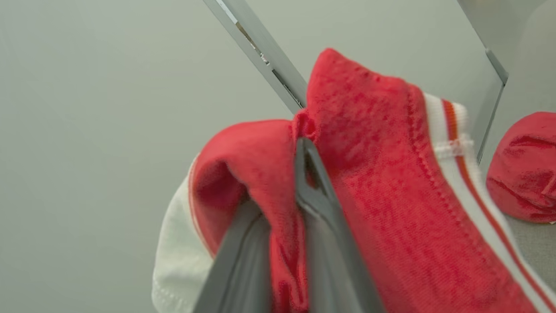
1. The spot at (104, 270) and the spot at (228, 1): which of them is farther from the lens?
the spot at (228, 1)
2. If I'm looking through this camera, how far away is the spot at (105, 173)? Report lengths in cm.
roughly 48.1 centimetres
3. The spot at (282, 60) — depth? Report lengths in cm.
roughly 71.7 centimetres
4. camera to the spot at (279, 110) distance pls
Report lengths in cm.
roughly 69.0 centimetres
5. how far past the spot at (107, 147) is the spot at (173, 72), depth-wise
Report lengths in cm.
roughly 7.9 centimetres
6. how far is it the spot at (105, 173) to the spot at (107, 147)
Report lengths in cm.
roughly 3.8 centimetres
